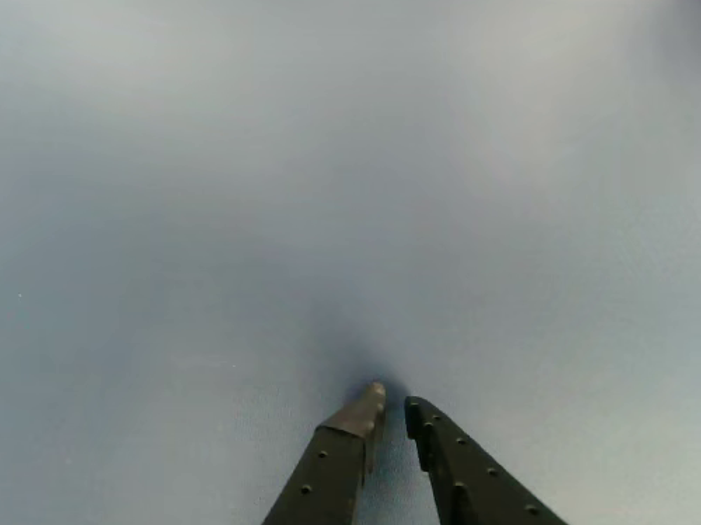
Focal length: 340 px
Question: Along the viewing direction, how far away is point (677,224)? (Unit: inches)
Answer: About 5.2 inches

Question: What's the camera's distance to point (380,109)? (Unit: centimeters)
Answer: About 13.4 centimeters

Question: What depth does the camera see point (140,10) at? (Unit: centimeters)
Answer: About 13.7 centimeters

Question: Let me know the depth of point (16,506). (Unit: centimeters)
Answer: About 11.1 centimeters

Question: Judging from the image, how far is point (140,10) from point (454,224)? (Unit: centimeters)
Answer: About 15.5 centimeters

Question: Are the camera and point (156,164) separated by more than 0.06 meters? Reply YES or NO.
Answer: YES

